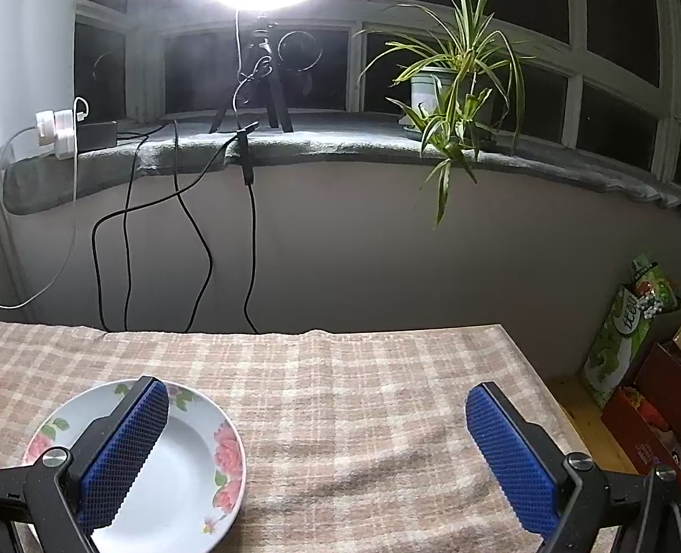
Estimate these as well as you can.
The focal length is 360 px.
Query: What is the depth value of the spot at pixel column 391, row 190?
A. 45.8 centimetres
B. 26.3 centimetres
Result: A. 45.8 centimetres
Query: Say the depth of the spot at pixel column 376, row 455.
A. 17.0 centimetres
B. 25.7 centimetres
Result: B. 25.7 centimetres
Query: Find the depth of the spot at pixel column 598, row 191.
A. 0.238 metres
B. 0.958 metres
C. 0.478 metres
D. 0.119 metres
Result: C. 0.478 metres
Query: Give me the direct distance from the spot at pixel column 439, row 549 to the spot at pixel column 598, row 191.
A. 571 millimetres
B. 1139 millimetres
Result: A. 571 millimetres
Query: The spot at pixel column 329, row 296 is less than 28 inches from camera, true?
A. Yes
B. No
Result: A. Yes
